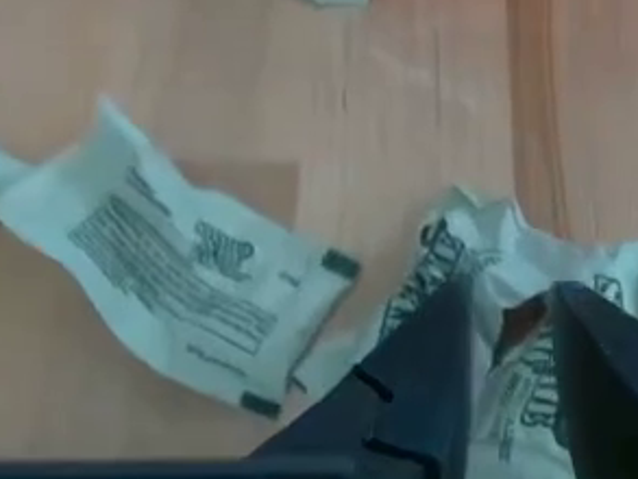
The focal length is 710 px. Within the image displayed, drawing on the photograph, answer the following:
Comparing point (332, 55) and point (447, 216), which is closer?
point (447, 216)

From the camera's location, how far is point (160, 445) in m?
0.132

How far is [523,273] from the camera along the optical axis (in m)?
0.121

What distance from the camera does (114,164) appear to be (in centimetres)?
13.4

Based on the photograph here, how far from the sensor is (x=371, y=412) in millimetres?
67

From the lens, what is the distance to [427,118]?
0.481 ft

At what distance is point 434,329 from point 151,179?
6.8cm

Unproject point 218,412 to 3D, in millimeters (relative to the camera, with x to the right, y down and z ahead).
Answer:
(-17, 30, 133)

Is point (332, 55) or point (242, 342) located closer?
point (242, 342)

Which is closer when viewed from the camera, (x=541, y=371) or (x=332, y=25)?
(x=541, y=371)

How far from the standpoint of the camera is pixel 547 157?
0.459ft

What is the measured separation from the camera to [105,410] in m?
0.136

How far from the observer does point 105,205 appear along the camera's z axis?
13.6 cm

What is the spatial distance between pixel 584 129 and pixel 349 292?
0.059 m

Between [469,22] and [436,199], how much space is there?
43 millimetres

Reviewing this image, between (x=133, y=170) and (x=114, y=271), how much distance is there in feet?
0.058

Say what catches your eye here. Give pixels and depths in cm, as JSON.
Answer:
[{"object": "crumpled packet", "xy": [497, 399], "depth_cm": 11.8}]

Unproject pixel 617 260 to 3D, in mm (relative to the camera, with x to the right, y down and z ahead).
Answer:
(54, 4, 123)
